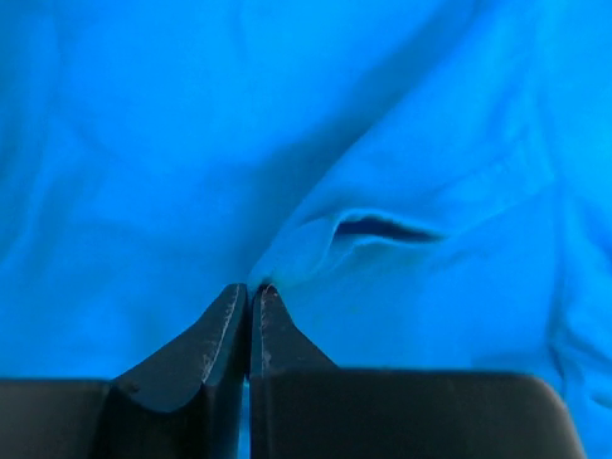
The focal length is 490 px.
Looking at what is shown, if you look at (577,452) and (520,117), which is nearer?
(577,452)

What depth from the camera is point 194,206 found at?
0.214 meters

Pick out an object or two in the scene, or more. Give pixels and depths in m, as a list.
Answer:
- cloth (248, 97): 0.213 m

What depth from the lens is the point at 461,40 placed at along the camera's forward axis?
216mm

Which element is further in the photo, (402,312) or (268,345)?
(402,312)

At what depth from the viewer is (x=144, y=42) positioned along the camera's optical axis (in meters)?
0.203

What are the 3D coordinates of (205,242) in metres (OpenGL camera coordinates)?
(-0.044, -0.006, -0.215)

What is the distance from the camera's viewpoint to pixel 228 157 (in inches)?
8.45

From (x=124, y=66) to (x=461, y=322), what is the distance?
0.187m

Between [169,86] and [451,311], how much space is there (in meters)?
0.161

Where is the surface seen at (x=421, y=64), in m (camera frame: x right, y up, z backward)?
(0.050, 0.072, -0.219)

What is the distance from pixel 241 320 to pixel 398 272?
0.399ft

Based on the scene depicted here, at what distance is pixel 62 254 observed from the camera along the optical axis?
21.0 centimetres

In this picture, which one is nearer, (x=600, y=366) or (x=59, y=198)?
(x=59, y=198)

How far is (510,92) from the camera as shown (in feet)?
0.725

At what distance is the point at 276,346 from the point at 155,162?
0.458 feet

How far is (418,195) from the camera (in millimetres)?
217

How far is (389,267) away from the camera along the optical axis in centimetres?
22.4
